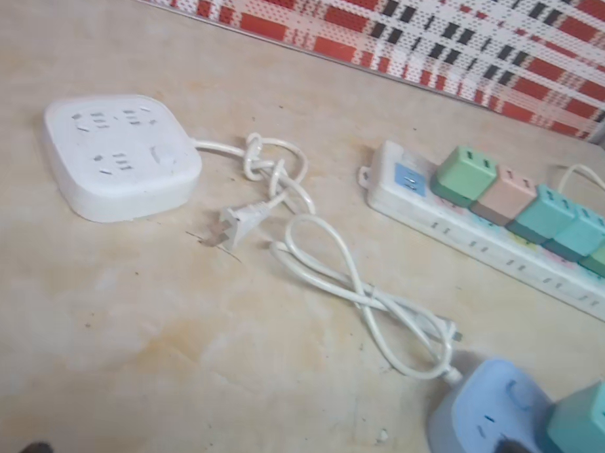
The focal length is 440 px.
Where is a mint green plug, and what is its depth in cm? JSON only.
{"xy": [466, 174], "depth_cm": 40.9}
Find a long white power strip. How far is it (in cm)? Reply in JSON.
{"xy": [396, 182], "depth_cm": 42.3}
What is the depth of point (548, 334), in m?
0.412
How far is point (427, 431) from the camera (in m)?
0.300
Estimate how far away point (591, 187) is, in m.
0.659
